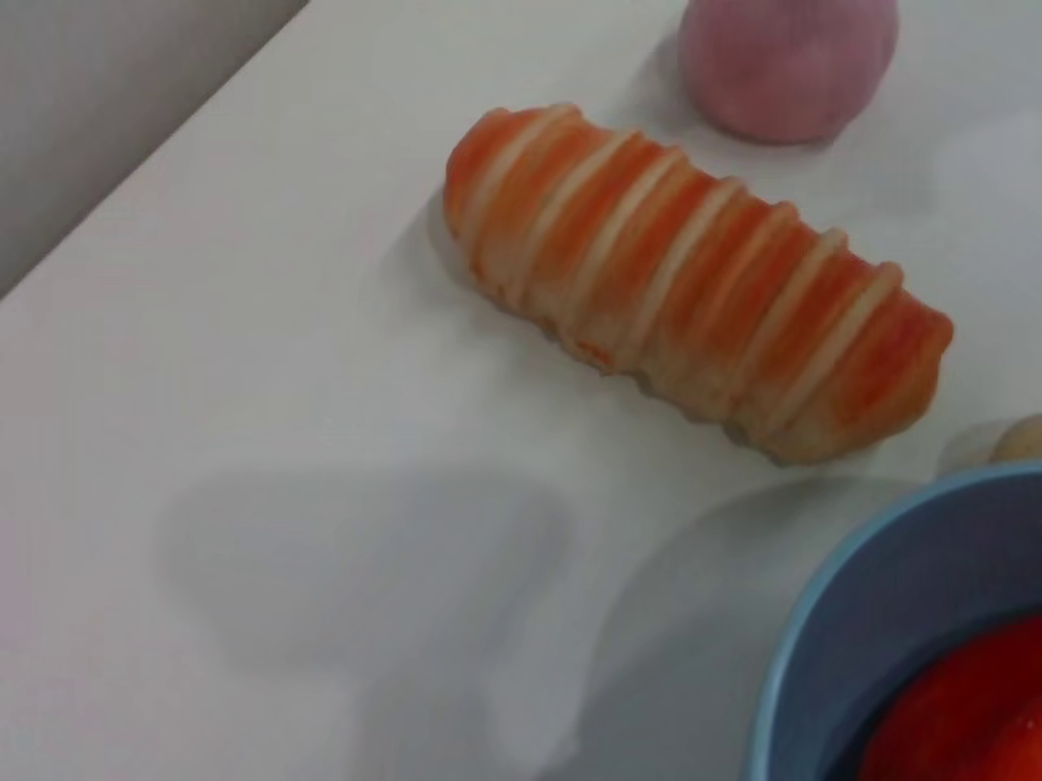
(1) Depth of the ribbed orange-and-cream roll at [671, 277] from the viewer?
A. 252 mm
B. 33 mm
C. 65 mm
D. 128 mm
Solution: A
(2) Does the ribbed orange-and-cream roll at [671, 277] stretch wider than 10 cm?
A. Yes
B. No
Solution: B
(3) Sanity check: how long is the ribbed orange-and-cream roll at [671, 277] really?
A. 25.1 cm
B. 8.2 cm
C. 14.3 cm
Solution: C
